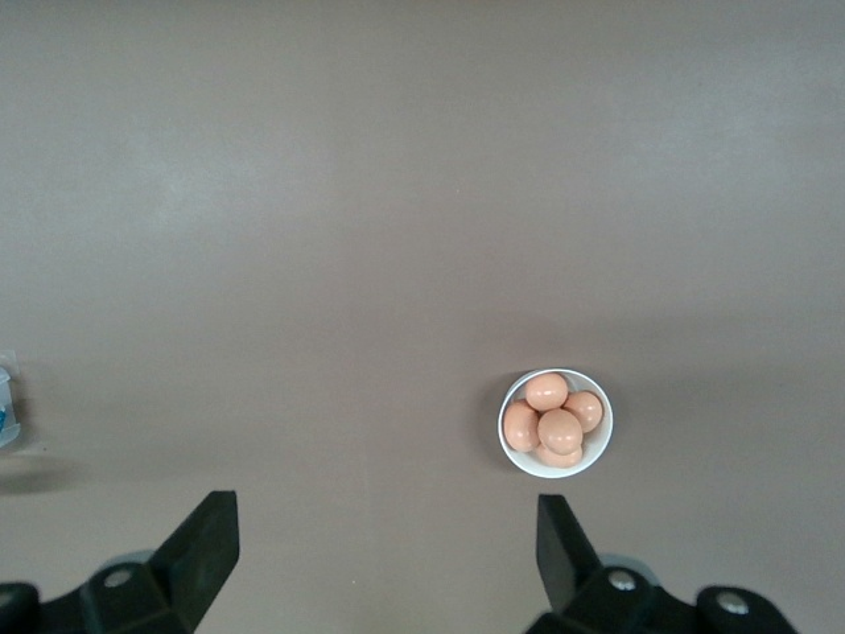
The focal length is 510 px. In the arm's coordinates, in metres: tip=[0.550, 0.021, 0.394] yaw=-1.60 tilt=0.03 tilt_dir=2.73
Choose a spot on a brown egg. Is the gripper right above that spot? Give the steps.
Brown egg: at (520, 419)
Going straight down, the gripper lands at: (416, 322)
Error right in the picture ≈ 0.108 m
Error up in the picture ≈ -0.094 m
Picture right, in the arm's axes = (cos(yaw), sin(yaw)) = (cos(-1.60), sin(-1.60)) = (-0.029, -1.000)
Picture up, in the arm's axes = (-sin(yaw), cos(yaw)) = (1.000, -0.029)
Move = error right × picture right + error up × picture up = 0.108 × (-0.029, -1.000) + (-0.094) × (1.000, -0.029) = (-0.097, -0.105) m
New position = tip + move = (0.550, 0.021) + (-0.097, -0.105) = (0.453, -0.084) m
Distance to move = √((-0.097)² + (-0.105)²) = 0.143 m
Lined up (within 0.02 m)? 0.143 ≥ 0.02, so no
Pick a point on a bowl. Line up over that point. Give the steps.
Bowl: at (597, 441)
Going straight down, the gripper lands at: (416, 322)
Error right in the picture ≈ 0.189 m
Error up in the picture ≈ -0.121 m
Picture right, in the arm's axes = (cos(yaw), sin(yaw)) = (cos(-1.60), sin(-1.60)) = (-0.029, -1.000)
Picture up, in the arm's axes = (-sin(yaw), cos(yaw)) = (1.000, -0.029)
Move = error right × picture right + error up × picture up = 0.189 × (-0.029, -1.000) + (-0.121) × (1.000, -0.029) = (-0.126, -0.185) m
New position = tip + move = (0.550, 0.021) + (-0.126, -0.185) = (0.424, -0.164) m
Distance to move = √((-0.126)² + (-0.185)²) = 0.224 m
Already lined up (within 0.02 m)? 0.224 ≥ 0.02, so no
